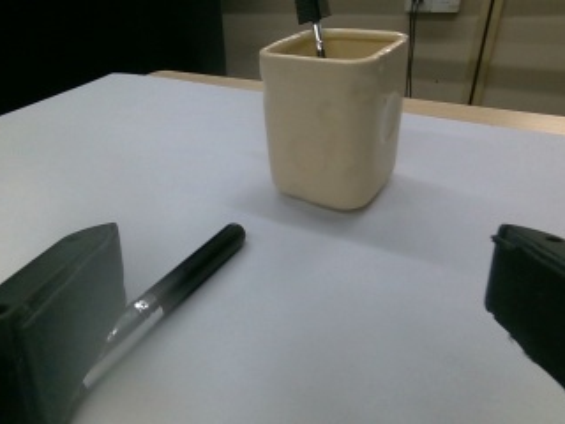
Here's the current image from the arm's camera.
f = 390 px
the spot at pixel <433, 237> vs the spot at pixel <57, 225> farther ... spot at pixel <57, 225>
cup position in the image ... <336, 115>
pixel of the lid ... not in the image
